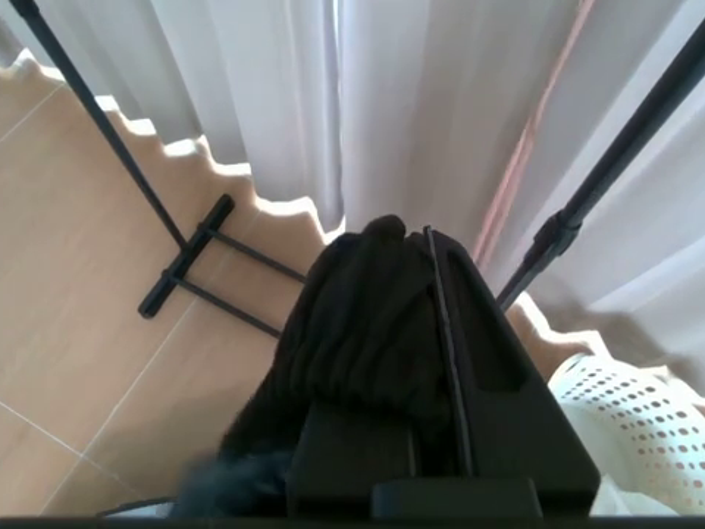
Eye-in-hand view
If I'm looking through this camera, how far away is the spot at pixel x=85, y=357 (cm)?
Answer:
124.0 cm or so.
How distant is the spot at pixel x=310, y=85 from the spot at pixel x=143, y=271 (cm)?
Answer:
That's roughly 75.5 cm.
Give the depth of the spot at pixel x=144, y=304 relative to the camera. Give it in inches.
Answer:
The camera is 50.0 in from the spot at pixel x=144, y=304.
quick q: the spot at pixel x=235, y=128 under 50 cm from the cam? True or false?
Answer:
False.
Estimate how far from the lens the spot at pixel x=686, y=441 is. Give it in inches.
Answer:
I'd estimate 36.1 in.
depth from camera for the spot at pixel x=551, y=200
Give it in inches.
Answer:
It's about 31.0 in away.
